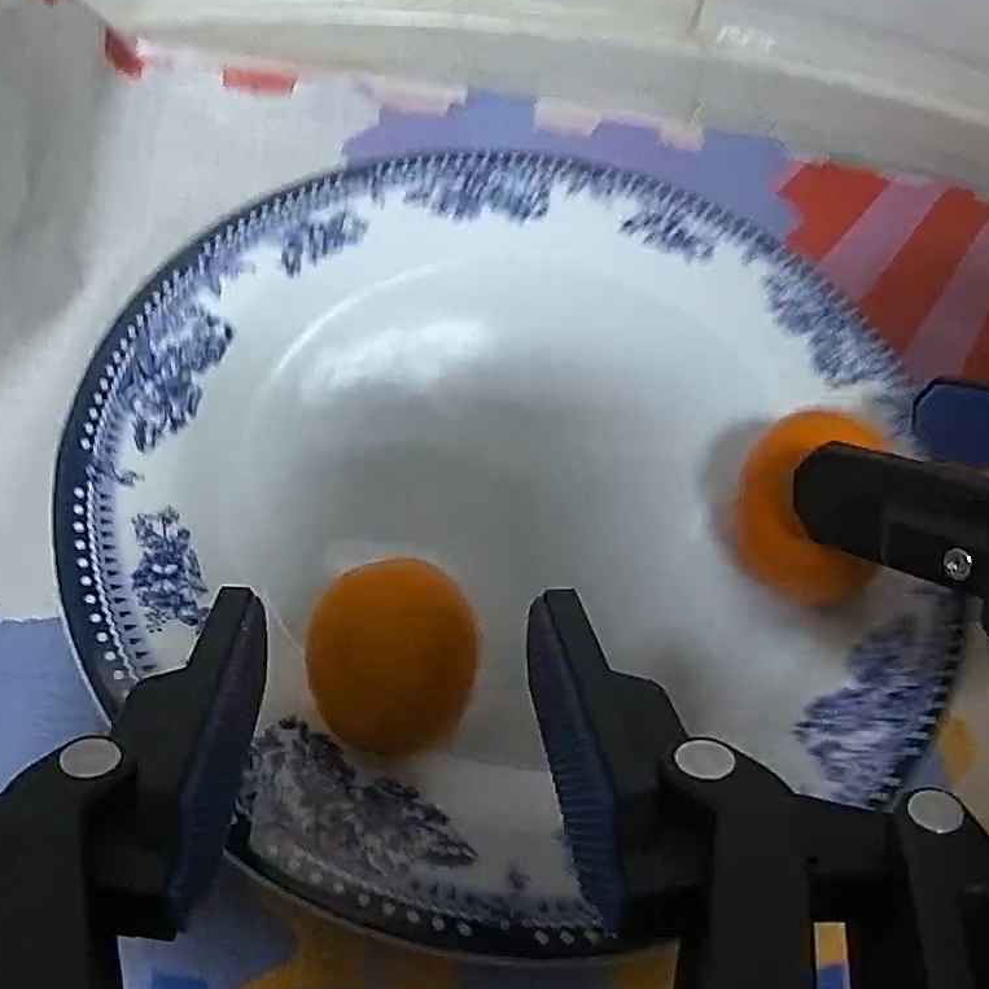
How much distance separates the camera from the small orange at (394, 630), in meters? About 0.129 meters.
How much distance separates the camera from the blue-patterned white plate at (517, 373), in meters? About 0.200 meters.
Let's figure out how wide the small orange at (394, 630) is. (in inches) That'd be about 1.2 inches.
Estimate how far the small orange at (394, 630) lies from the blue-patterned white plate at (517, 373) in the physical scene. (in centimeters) Looks like 8.9 centimeters.
